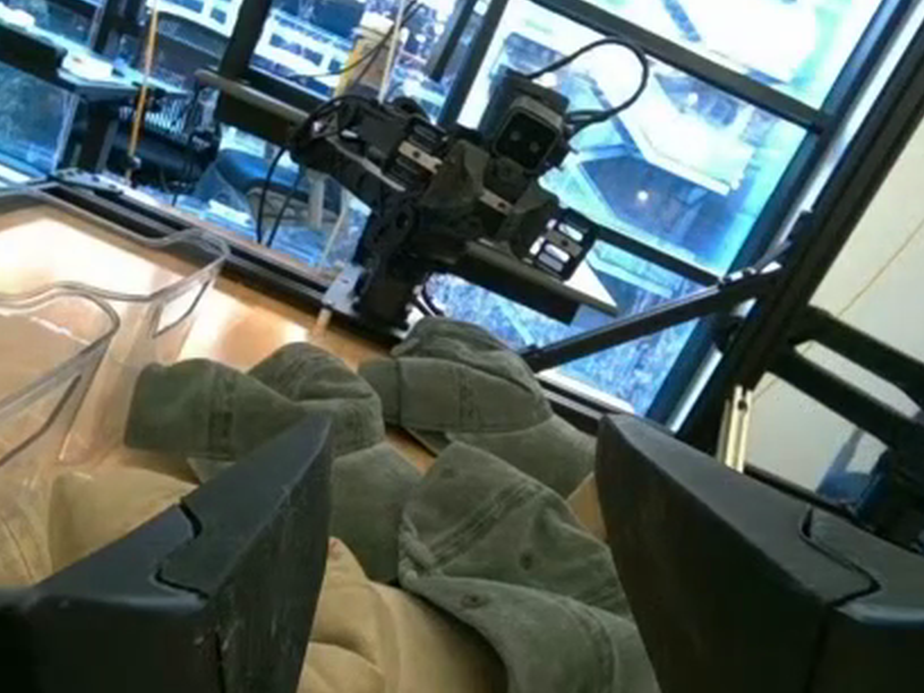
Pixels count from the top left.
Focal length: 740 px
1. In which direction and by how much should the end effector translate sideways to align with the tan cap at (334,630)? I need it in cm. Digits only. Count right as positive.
-2.9
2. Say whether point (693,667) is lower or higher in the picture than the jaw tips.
lower
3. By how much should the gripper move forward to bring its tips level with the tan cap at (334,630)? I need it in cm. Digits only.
11.0
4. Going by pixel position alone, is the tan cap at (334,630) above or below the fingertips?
below
